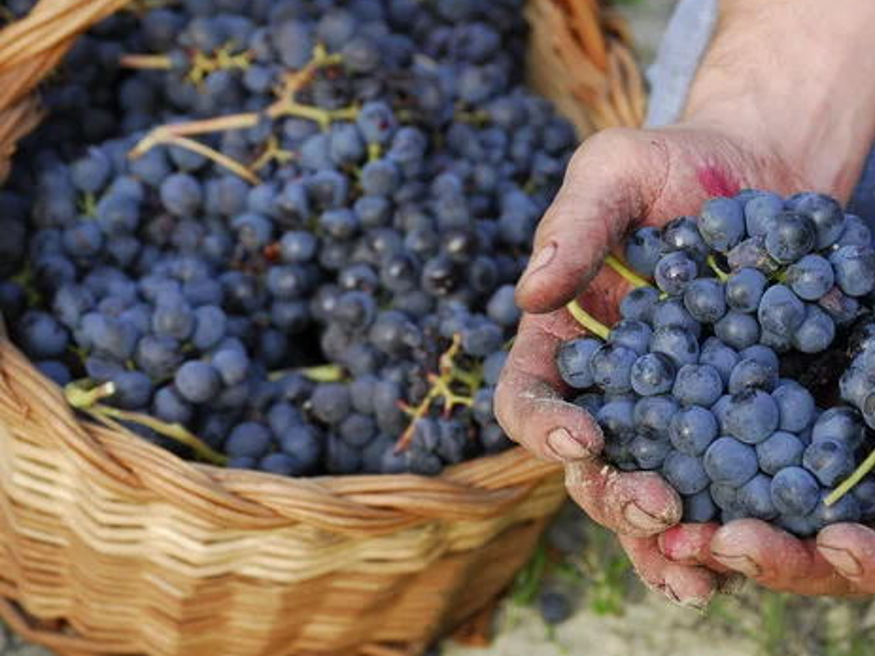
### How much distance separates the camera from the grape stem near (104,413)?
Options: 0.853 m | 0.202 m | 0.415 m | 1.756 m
0.853 m

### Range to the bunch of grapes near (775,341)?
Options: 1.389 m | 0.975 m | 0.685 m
0.685 m

